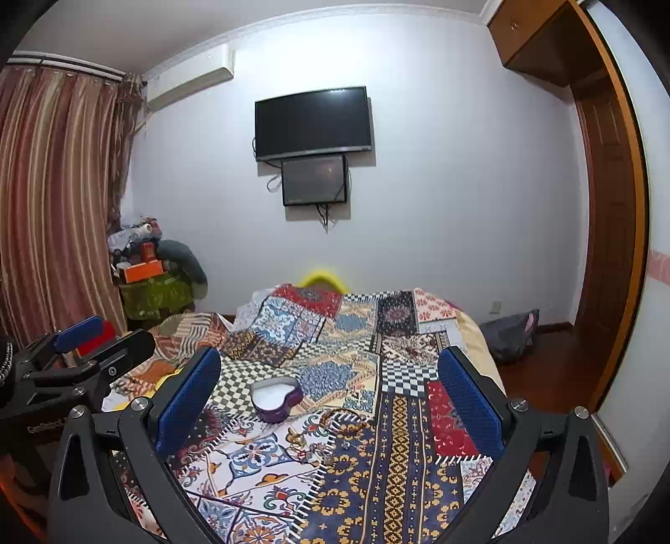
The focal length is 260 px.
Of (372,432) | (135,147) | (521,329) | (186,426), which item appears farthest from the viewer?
(135,147)

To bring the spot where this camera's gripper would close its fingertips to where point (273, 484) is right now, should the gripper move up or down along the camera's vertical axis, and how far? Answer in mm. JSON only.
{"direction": "down", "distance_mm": 212}

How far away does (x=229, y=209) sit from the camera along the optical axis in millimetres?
1668

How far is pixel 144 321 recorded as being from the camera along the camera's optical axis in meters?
1.52

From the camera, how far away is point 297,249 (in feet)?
5.46

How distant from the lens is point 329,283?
1670 mm

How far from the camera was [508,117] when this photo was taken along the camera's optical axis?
1.17 m

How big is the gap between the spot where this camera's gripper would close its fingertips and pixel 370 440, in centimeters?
27.1

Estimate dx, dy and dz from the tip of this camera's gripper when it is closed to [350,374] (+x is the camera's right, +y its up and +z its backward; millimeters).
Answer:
(48, -163, -373)

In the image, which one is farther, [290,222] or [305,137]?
[290,222]

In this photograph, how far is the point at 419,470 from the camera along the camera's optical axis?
0.24 m

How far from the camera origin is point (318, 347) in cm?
72.6

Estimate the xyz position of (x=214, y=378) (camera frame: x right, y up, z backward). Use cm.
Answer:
(-5.2, -4.7, -10.5)

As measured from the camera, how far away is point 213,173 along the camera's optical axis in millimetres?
1621

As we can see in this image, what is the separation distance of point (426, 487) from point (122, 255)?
2088mm

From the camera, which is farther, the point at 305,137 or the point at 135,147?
the point at 135,147

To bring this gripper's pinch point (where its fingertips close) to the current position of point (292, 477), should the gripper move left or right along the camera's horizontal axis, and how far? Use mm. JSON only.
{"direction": "left", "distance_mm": 43}

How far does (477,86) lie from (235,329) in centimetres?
197.9

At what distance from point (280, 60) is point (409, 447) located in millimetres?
2084

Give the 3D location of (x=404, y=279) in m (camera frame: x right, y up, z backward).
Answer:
(0.493, -0.017, -1.595)

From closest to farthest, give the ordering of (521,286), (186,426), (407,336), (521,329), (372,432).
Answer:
(186,426) → (372,432) → (407,336) → (521,329) → (521,286)

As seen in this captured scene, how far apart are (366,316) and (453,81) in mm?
1604

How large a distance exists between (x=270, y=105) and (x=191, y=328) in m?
1.40

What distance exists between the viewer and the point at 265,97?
1.42 metres

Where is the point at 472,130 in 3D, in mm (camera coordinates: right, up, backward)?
(928, 928, -1262)

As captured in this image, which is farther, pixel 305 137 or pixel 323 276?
pixel 323 276

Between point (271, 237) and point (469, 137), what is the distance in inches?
57.56
